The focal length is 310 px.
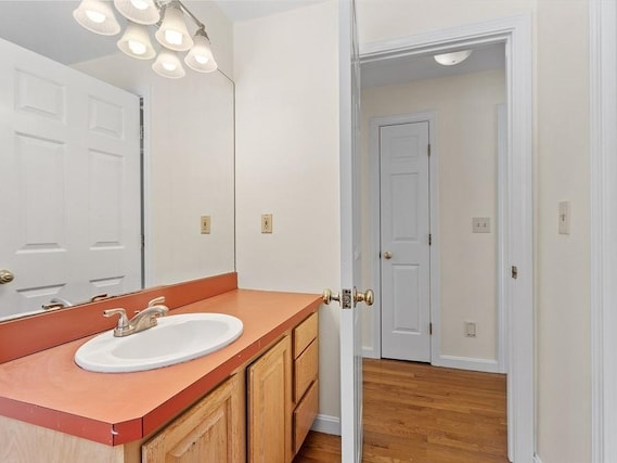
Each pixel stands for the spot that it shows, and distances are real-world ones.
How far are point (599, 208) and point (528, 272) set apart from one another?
0.53 metres

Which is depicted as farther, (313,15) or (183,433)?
(313,15)

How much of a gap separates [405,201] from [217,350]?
6.76ft

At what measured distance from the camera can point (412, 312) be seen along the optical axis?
252cm

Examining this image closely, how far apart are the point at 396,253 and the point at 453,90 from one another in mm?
1376

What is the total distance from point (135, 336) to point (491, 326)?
237 centimetres

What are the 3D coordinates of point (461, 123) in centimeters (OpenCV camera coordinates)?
(121, -86, 237)

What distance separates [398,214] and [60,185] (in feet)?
7.20

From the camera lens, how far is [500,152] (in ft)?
7.35

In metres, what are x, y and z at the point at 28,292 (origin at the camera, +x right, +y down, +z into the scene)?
(-0.79, 0.17, 0.90)

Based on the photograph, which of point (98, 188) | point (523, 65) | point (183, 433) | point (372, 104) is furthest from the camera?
point (372, 104)

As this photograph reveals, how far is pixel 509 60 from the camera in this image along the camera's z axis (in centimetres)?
136

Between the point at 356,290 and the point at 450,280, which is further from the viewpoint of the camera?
the point at 450,280

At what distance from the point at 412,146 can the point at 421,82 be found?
524 millimetres

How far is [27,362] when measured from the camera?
82 cm

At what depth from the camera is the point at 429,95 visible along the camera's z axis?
2462 mm

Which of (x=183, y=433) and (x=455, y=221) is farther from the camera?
(x=455, y=221)

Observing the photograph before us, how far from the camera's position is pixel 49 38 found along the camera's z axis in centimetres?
95

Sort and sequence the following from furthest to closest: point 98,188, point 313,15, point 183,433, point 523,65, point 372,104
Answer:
point 372,104
point 313,15
point 523,65
point 98,188
point 183,433

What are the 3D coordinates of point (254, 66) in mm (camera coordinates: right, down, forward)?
(-315, -970, 1824)

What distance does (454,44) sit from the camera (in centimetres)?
146

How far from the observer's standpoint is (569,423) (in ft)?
3.44

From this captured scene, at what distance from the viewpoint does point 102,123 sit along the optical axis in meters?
1.10
